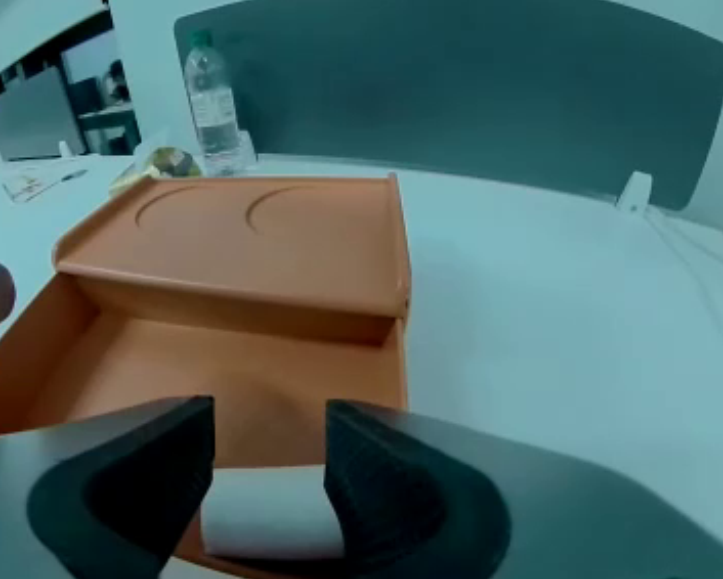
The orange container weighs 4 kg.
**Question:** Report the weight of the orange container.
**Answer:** The orange container weighs 4 kg.

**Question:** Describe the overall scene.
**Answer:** A gripper with two dark fingers reaches toward a white object at an orange container on a white table. A clear bottle with a green cap stands behind the container, in front of a dark grey-green panel. Part of another workspace is visible in the background at the upper left.

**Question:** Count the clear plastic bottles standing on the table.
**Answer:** There is one clear plastic bottle.

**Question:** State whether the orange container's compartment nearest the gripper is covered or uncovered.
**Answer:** The compartment nearest the gripper is uncovered.

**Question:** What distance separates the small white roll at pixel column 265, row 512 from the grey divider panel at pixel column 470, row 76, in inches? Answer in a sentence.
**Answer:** It's about 18.8 inches.

